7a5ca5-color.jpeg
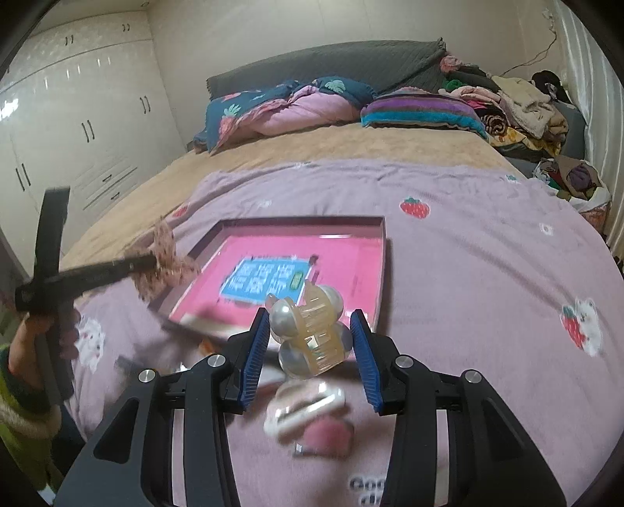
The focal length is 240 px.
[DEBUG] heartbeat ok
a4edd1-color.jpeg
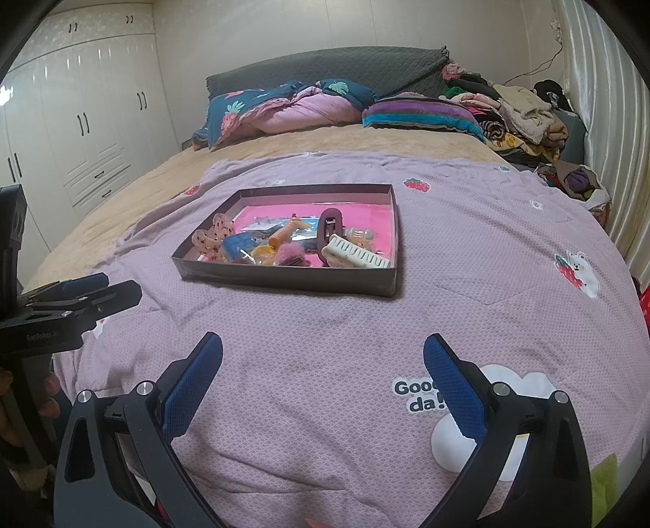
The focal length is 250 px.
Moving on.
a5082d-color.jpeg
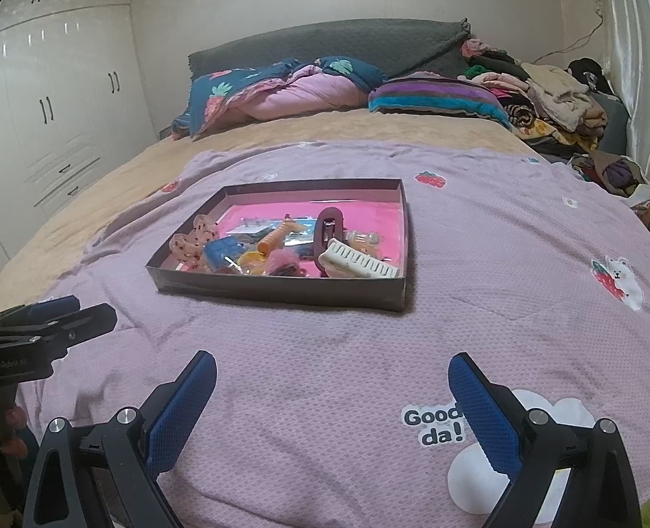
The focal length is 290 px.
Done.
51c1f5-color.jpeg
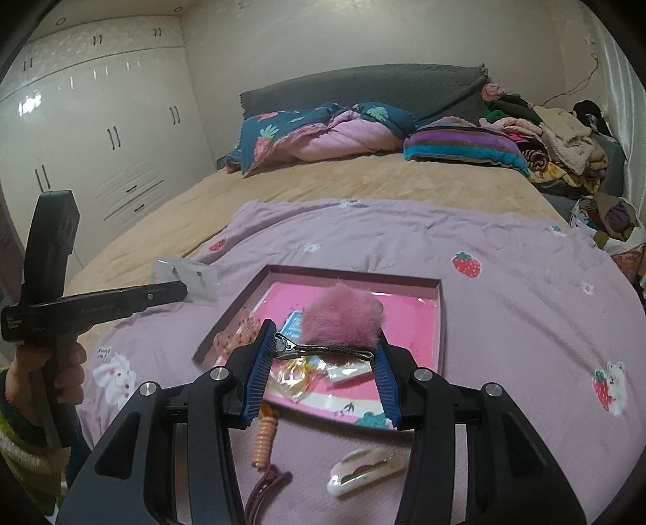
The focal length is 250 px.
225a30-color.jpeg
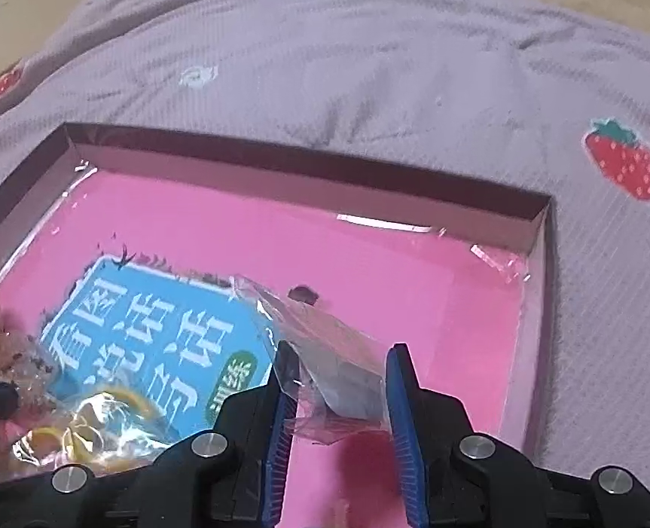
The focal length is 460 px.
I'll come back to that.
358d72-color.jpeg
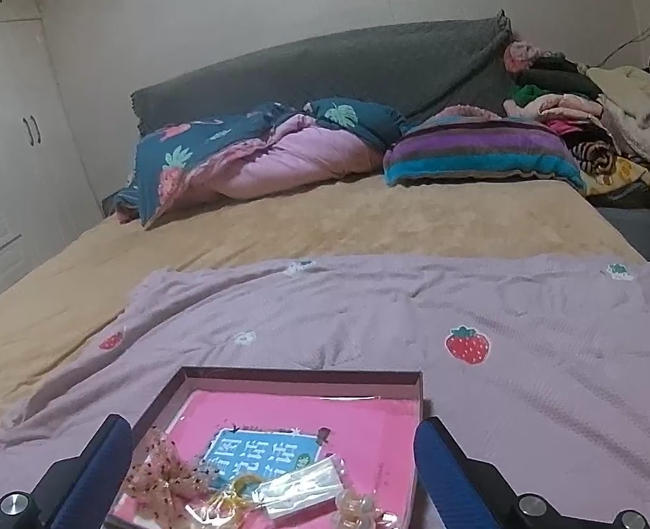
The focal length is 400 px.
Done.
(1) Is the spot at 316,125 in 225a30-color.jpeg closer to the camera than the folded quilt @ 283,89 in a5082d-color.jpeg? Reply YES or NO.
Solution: YES
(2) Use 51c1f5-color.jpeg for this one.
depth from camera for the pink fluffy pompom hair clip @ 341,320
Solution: 10 centimeters
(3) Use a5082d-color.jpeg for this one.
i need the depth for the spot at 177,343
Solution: 26 centimeters
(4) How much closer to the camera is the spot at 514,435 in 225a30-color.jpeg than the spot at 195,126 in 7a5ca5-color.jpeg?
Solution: 213 centimeters
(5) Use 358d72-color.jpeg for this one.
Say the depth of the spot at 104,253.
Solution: 124 centimeters
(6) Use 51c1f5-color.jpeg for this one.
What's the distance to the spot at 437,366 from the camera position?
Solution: 24 centimeters
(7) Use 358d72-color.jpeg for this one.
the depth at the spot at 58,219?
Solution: 235 centimeters
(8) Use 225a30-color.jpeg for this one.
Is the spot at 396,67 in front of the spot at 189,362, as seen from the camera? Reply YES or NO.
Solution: NO
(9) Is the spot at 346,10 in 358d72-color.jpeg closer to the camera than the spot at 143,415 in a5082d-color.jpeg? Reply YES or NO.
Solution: NO
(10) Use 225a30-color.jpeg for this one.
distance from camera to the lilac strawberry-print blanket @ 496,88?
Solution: 29 centimeters
